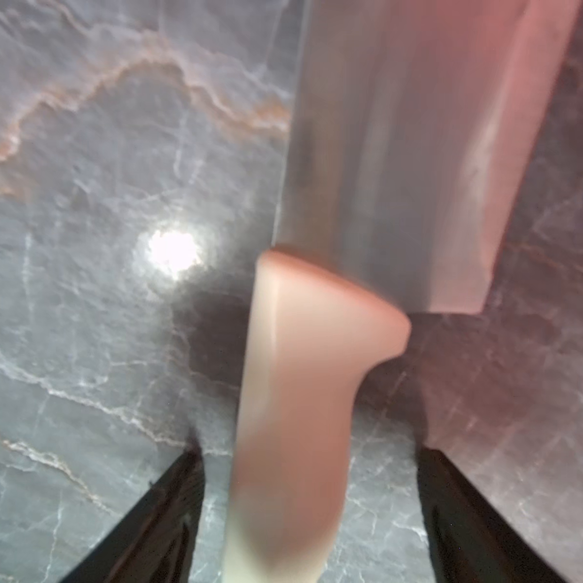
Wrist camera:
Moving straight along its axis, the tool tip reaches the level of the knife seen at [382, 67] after 1.1cm.
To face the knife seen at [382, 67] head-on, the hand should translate 1.4cm right and 9.5cm up.
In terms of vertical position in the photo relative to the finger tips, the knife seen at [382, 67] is further up.
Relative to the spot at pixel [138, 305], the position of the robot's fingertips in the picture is lower.
